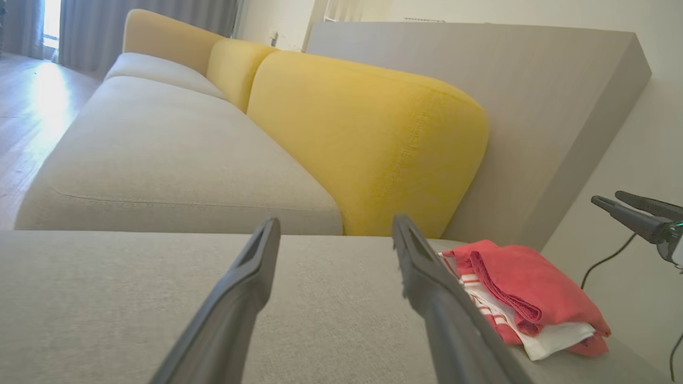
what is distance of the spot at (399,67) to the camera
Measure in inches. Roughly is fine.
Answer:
It's roughly 43 inches from the lens.
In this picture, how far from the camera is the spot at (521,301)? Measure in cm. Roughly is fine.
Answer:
The depth is 33 centimeters.
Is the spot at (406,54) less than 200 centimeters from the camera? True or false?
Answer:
True
